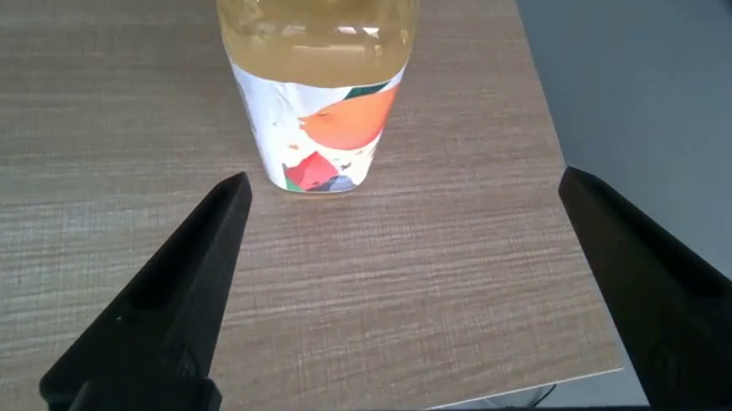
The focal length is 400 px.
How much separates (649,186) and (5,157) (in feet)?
4.792

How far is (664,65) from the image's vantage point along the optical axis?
4.518ft

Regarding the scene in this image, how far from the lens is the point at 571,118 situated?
1.250 m

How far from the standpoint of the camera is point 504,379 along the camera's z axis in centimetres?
21.8

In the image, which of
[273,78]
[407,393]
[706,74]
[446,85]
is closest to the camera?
[273,78]

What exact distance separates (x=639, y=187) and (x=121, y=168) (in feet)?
4.539

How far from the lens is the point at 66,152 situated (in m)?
0.223

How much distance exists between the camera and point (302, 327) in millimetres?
213

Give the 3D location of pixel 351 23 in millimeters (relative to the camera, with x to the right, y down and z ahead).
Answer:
(-4, -50, 109)

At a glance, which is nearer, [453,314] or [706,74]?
[453,314]

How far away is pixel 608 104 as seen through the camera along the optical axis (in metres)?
1.290

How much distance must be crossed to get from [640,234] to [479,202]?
0.535 feet

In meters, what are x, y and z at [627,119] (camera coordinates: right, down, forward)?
(0.858, -0.284, 1.280)

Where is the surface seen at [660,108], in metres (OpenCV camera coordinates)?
(0.994, -0.329, 1.312)

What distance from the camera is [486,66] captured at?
284mm

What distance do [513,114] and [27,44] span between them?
12.23 inches

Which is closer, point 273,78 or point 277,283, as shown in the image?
point 273,78

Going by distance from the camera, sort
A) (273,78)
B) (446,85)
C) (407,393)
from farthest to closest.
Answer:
1. (446,85)
2. (407,393)
3. (273,78)

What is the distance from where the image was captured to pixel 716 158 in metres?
1.272

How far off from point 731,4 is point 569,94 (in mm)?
920

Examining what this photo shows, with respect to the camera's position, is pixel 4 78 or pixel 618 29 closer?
pixel 4 78

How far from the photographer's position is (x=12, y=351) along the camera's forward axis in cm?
19.0

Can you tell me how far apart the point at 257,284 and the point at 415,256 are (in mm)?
90
